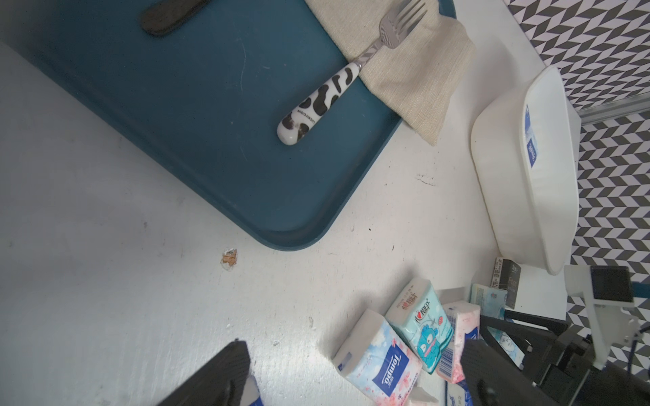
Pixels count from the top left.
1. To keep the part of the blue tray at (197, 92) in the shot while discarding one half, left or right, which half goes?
right
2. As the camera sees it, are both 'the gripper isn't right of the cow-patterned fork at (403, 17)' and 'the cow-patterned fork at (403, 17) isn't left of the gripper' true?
yes
